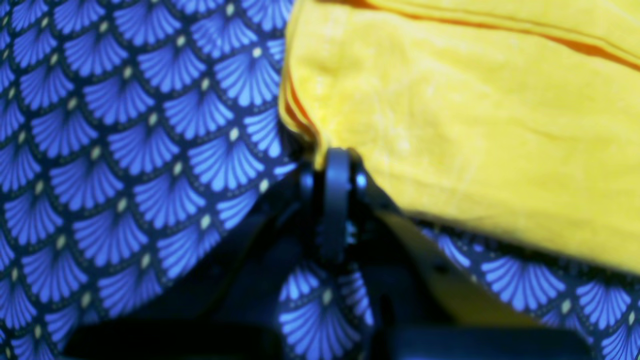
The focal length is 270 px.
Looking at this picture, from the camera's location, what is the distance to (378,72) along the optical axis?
119 mm

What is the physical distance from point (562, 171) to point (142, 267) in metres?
0.184

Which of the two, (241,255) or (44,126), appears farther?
(44,126)

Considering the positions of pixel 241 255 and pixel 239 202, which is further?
pixel 239 202

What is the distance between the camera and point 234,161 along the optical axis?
11.9 cm

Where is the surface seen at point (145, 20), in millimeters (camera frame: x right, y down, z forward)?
(-87, -78, 130)

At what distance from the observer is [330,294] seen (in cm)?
11.3

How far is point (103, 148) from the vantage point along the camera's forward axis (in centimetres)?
12.0

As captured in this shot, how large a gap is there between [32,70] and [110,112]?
4.7 centimetres

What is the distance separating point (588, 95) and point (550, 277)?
8.3 cm

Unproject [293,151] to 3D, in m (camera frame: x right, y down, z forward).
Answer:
(-0.014, -0.014, 0.119)

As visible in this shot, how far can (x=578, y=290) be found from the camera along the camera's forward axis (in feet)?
0.363

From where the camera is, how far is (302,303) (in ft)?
0.370

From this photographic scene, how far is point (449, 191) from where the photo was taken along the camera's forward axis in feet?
0.359

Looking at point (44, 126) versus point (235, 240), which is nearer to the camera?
point (235, 240)

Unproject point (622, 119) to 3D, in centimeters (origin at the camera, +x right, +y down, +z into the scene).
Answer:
(13.3, -2.8, 11.8)

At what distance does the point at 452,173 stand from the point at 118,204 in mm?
142

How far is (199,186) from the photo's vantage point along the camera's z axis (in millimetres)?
118

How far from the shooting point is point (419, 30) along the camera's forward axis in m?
0.124

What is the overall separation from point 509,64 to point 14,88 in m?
0.232

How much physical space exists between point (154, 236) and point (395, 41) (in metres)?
0.135
